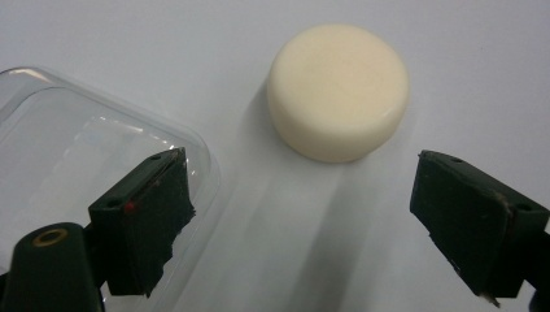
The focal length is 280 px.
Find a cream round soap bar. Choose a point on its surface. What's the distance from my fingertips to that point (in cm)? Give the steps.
Where the fingertips would meet: pixel (299, 174), depth ≈ 11.4 cm
Cream round soap bar: pixel (337, 100), depth ≈ 12.1 cm
Ahead = object depth - fingertip depth = 12.1 - 11.4 = 0.7 cm
Right of the fingertips ≈ 1.7 cm
Down from the fingertips ≈ -3.1 cm
Distance = sqrt(ahead^2 + right^2 + down^2) = sqrt(0.7^2 + 1.7^2 + (-3.1)^2) = 3.6 cm
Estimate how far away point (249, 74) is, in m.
0.17
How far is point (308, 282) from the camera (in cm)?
13.0
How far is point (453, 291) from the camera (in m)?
0.13
